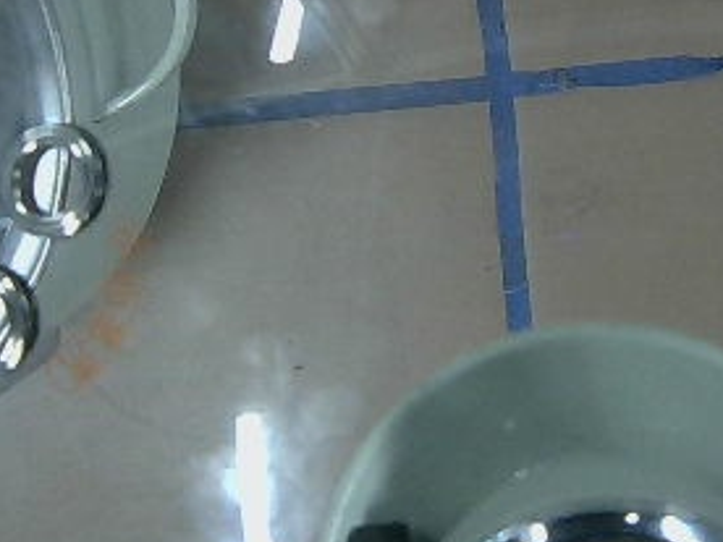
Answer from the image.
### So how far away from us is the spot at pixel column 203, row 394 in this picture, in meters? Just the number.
0.523

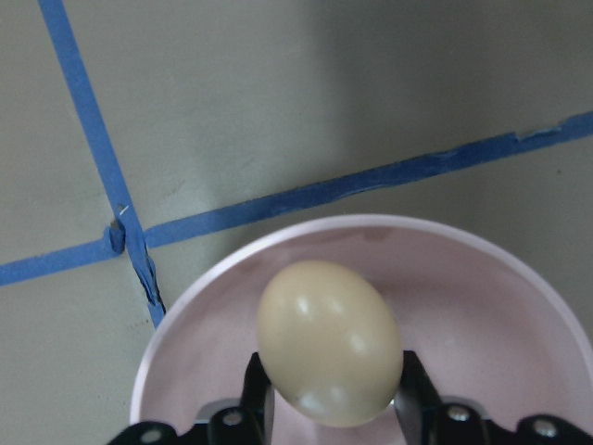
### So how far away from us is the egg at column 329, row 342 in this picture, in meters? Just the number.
0.133

